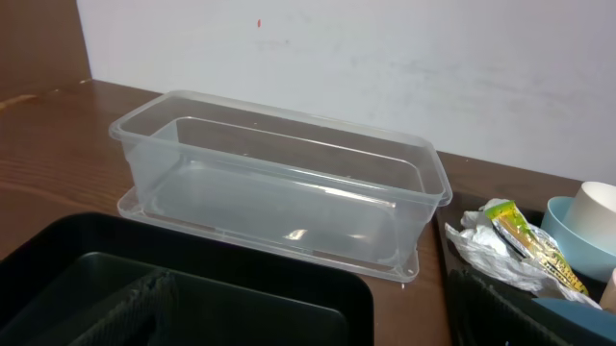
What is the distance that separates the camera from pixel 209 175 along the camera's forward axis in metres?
0.295

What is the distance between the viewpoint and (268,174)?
277 millimetres

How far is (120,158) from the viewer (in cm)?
42.7

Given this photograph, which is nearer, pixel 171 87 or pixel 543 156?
pixel 543 156

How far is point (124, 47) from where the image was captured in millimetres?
621

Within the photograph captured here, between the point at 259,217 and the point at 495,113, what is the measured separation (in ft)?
1.578

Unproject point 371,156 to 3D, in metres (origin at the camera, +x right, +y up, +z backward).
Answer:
(0.076, 0.022, -0.389)

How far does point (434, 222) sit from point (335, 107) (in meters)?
0.299

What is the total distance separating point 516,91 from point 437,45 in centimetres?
16.1

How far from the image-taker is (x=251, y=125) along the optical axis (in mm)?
394

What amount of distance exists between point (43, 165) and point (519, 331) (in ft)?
1.636

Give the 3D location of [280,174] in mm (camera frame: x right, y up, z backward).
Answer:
(-26, -1, -275)

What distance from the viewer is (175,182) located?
30.9 cm

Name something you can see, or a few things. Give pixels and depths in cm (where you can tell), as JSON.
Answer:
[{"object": "clear tub", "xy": [279, 187]}, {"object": "black tray", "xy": [192, 287], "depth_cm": 27.2}, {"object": "wrapper", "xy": [525, 244], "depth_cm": 32.8}]

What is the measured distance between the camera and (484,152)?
0.598m

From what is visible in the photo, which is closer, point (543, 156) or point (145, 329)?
point (145, 329)

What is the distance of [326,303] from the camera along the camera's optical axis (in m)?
0.273
